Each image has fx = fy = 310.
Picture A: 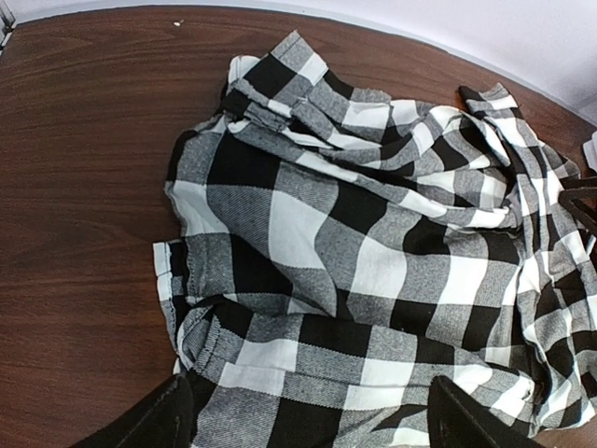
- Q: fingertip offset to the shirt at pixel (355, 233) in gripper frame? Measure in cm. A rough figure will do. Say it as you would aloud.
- three centimetres right; zero centimetres up; twelve centimetres forward
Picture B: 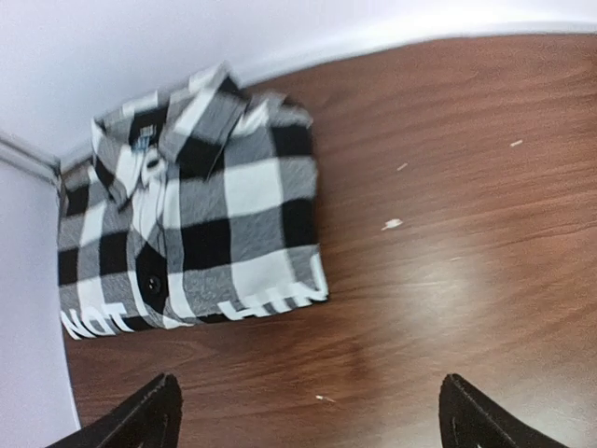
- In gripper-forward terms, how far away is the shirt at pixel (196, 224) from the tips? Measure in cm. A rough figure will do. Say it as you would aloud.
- thirteen centimetres
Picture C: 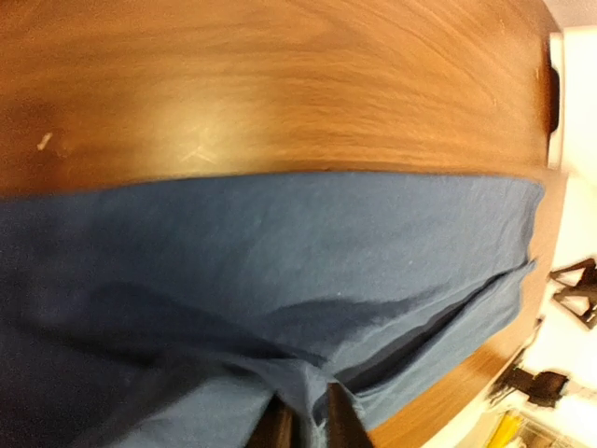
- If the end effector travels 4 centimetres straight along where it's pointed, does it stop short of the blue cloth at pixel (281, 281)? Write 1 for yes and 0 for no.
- 1
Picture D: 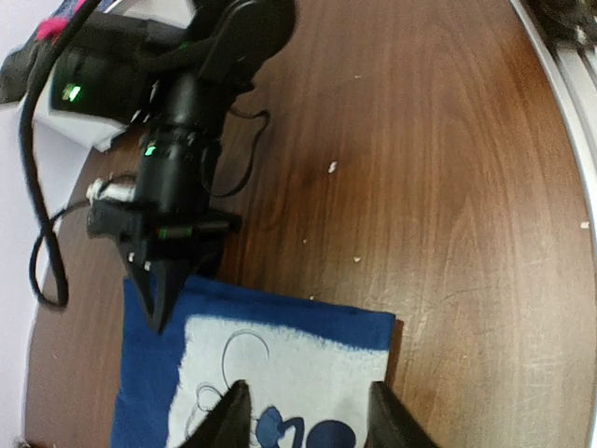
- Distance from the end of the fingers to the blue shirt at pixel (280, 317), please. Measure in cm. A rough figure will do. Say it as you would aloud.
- ten centimetres
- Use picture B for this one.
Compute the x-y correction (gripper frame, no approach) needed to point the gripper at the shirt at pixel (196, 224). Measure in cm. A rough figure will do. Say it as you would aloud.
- eight centimetres left; one centimetre up
